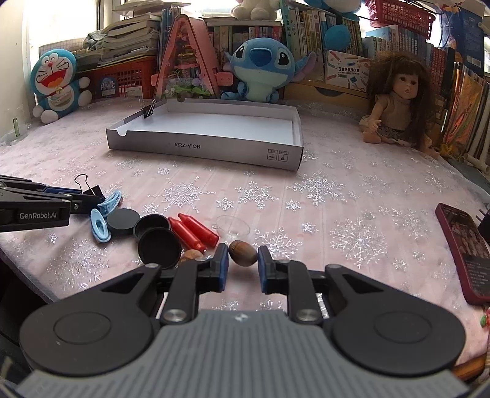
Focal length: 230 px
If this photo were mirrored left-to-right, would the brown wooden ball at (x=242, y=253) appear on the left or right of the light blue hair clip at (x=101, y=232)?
left
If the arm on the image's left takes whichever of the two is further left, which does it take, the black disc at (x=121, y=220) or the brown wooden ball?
the black disc
